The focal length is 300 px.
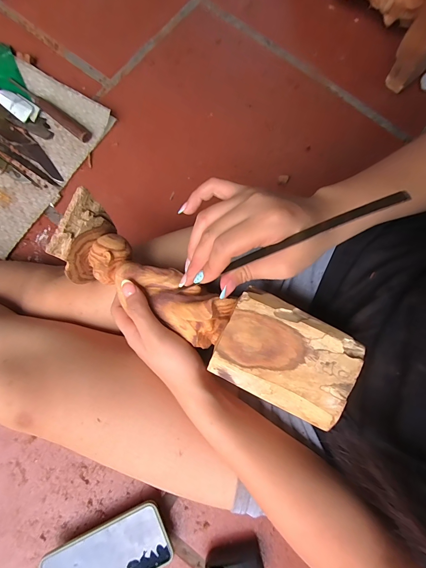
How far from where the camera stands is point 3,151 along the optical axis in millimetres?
516

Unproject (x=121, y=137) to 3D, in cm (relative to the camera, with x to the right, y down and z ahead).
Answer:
(-16.2, -25.8, 53.6)

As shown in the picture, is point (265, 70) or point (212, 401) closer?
point (212, 401)

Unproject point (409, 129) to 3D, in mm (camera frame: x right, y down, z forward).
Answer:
(402, -315, 619)

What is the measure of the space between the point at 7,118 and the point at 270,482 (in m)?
0.670

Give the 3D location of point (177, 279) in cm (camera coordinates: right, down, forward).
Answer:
(-3.5, -0.4, 28.8)

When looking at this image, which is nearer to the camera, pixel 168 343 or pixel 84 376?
pixel 168 343

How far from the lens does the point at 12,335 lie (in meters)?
0.307

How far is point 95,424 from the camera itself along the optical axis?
279mm

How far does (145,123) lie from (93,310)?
37.9 centimetres

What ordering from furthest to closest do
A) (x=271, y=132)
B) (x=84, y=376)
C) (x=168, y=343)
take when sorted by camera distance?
1. (x=271, y=132)
2. (x=84, y=376)
3. (x=168, y=343)

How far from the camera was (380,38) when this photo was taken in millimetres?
602

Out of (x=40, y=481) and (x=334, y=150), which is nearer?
(x=40, y=481)

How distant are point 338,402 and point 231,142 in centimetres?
46.5

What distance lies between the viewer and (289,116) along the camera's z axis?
55.6cm

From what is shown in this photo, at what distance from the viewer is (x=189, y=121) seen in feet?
1.807

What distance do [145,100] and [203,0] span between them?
261 millimetres

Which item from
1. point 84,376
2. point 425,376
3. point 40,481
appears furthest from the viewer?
point 40,481

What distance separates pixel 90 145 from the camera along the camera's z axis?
0.523 metres

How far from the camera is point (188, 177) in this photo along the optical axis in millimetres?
518

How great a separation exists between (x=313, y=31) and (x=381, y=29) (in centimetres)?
13.0

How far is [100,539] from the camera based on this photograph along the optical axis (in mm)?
377

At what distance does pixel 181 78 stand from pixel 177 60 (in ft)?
0.114
